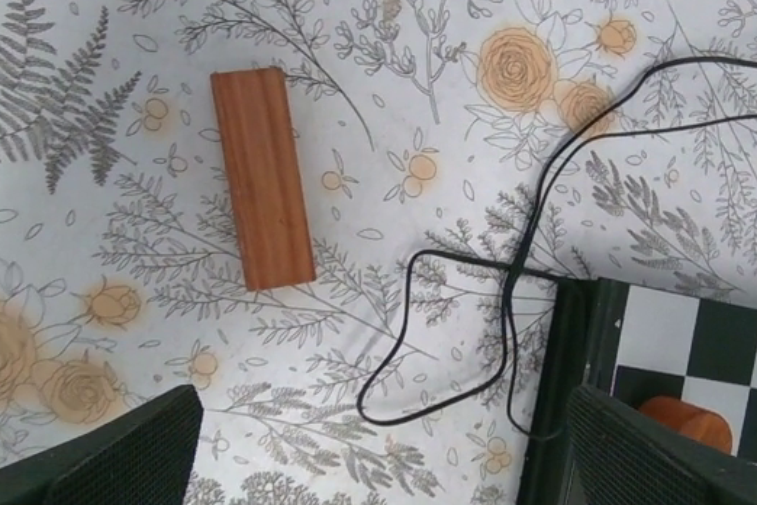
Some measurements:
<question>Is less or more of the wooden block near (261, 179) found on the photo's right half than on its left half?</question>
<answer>less</answer>
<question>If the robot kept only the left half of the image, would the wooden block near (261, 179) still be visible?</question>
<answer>yes</answer>
